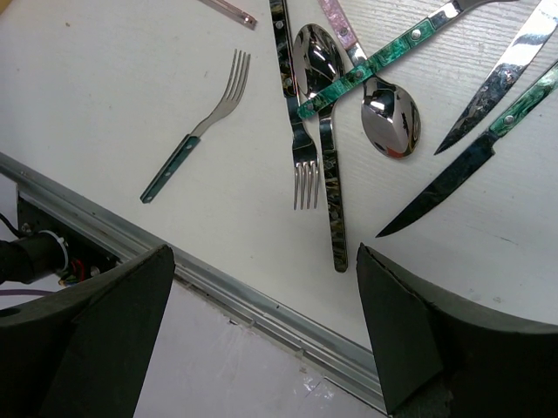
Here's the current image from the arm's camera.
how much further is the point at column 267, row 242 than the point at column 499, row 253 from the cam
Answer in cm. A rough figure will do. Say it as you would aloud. Nine centimetres
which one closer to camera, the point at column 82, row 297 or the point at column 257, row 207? The point at column 82, row 297
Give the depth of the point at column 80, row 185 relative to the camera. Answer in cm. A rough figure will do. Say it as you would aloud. Forty-six centimetres
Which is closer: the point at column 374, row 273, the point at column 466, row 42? The point at column 374, row 273
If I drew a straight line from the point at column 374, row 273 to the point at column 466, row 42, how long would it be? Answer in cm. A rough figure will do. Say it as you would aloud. Twenty-one centimetres
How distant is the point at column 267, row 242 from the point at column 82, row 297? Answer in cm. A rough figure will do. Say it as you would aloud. Twenty-seven centimetres
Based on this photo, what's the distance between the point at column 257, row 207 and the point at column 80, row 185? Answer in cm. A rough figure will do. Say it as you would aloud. Twenty-seven centimetres
